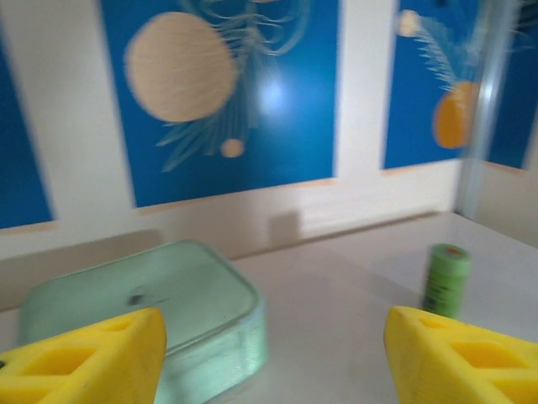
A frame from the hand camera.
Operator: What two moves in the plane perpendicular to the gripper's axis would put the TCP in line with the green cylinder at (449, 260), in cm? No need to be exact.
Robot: Right by 24 cm / down by 19 cm.
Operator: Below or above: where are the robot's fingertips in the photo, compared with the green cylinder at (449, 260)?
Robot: Below.
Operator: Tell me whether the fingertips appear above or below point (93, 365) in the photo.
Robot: Above.
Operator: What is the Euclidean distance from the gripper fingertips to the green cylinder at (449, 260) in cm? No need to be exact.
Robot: 42 cm.
